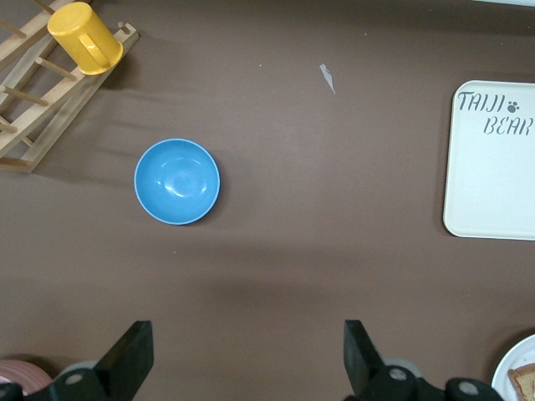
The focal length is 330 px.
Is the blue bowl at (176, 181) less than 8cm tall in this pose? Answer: yes
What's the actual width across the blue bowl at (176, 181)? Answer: 13.4cm
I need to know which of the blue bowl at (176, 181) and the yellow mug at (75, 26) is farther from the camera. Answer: the blue bowl
